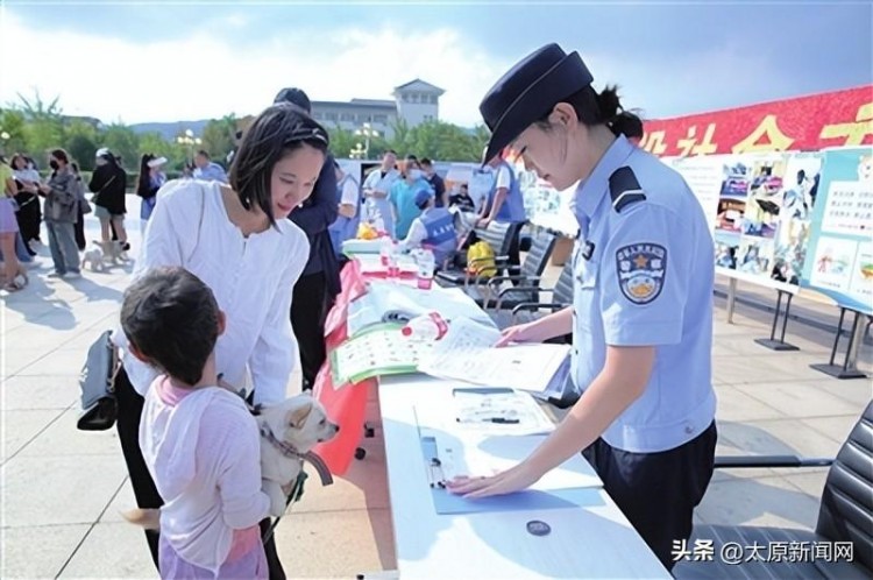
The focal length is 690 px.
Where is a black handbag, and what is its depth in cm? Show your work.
Pixel: (99, 386)
Edge pixels: (94, 430), (106, 331)
Span in the image = sqrt((106 - 94)^2 + (430 - 331)^2) = 100 px
Actual span ≈ 24.4 cm
Depth = focal length * actual span / span in the image = 690 * 24.4 / 100 = 168.4 cm
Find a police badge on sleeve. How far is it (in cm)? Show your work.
Pixel: (641, 271)
Edge pixels: (638, 303), (644, 243)
Span in the image = sqrt((644 - 638)^2 + (303 - 243)^2) = 60 px
Actual span ≈ 10.4 cm
Depth = focal length * actual span / span in the image = 690 * 10.4 / 60 = 119.6 cm
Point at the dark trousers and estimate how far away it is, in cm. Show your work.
Pixel: (658, 487)
Edge pixels: (582, 453), (700, 501)
Span in the image = sqrt((700 - 582)^2 + (501 - 453)^2) = 127 px
Actual span ≈ 26.3 cm
Depth = focal length * actual span / span in the image = 690 * 26.3 / 127 = 142.9 cm
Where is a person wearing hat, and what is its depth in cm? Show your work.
Pixel: (616, 301)
Edge pixels: (569, 54), (667, 566)
Span in the image = sqrt((667 - 569)^2 + (566 - 54)^2) = 521 px
Actual span ≈ 97.9 cm
Depth = focal length * actual span / span in the image = 690 * 97.9 / 521 = 129.7 cm
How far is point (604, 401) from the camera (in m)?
1.191
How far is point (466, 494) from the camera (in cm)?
132.4
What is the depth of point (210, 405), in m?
1.336
